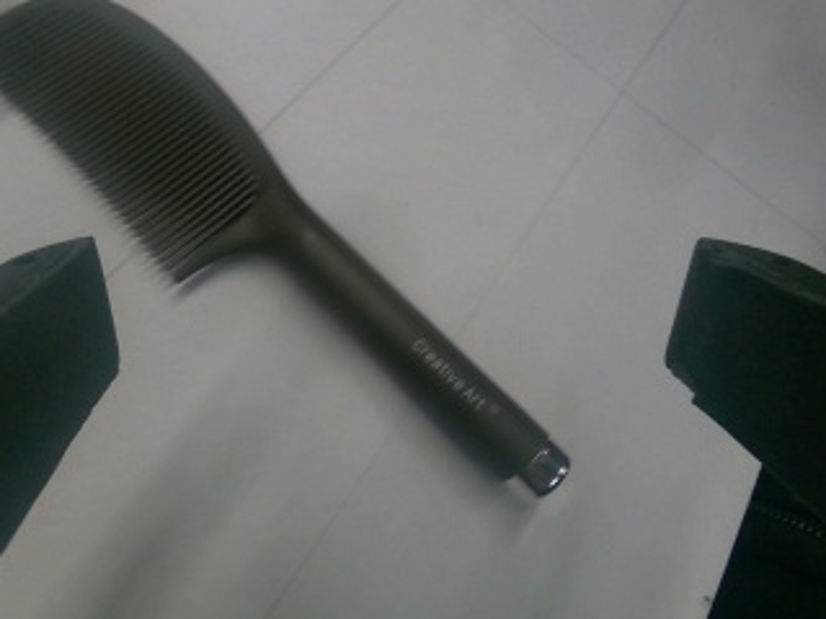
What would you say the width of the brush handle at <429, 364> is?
Maybe 0.017 m.

